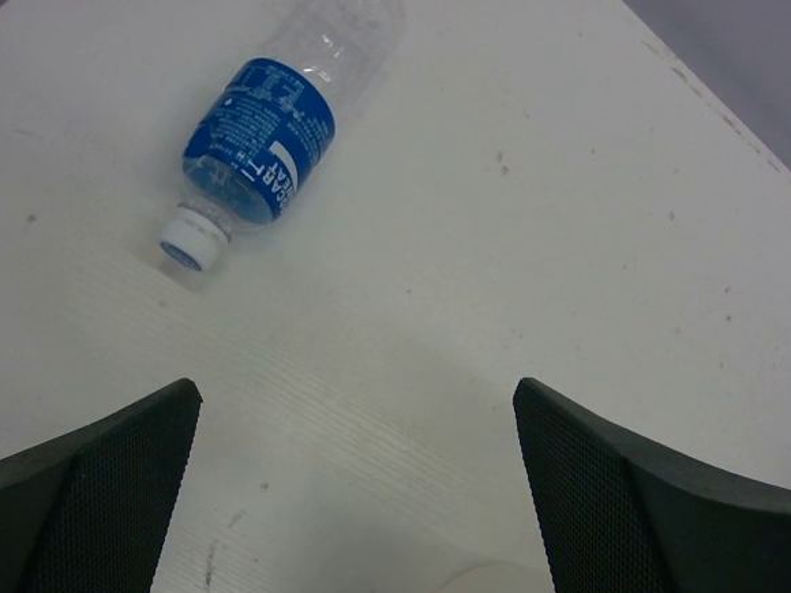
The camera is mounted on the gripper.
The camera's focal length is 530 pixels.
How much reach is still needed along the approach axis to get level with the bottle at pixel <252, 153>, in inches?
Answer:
Still 6.4 inches.
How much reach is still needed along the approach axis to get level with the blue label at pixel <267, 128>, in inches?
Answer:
Still 6.9 inches.
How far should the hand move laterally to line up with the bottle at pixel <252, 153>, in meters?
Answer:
Roughly 0.054 meters left for the bottle at pixel <252, 153>.
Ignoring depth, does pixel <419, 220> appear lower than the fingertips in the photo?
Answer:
No.
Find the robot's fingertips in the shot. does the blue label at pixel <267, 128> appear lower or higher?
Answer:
In the shot, the blue label at pixel <267, 128> appears higher than the robot's fingertips.
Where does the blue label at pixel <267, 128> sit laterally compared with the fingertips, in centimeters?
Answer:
4.7 centimeters left, approximately.
